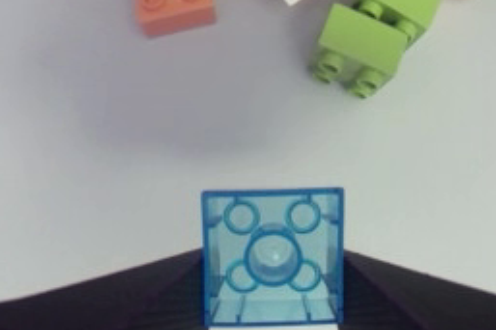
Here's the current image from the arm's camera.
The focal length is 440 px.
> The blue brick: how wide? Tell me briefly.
Roughly 0.034 m.
